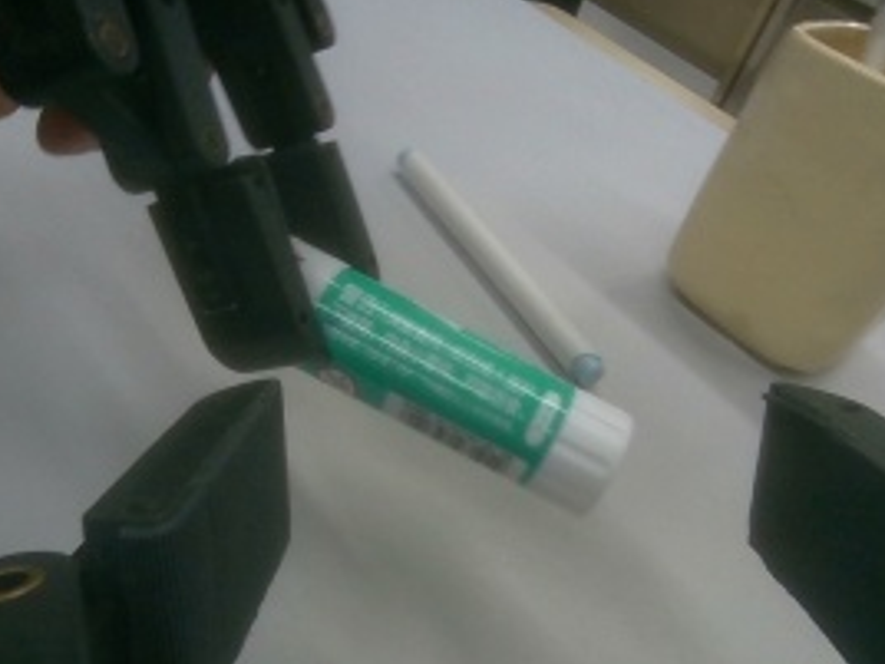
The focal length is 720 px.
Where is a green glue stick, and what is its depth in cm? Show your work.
Location: (411, 365)
Edges: (317, 313), (612, 469)
Size in pixels = sqrt((612 - 317)**2 + (469 - 313)**2) = 334 px
Actual size ~ 6.9 cm
Depth = focal length * actual size / size in pixels = 720 * 6.9 / 334 = 14.9 cm
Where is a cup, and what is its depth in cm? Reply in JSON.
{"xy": [866, 160], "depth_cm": 23.7}
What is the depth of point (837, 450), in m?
0.08
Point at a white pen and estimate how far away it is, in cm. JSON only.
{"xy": [579, 361], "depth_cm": 25.2}
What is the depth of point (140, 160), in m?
0.12
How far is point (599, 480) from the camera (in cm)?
15.0
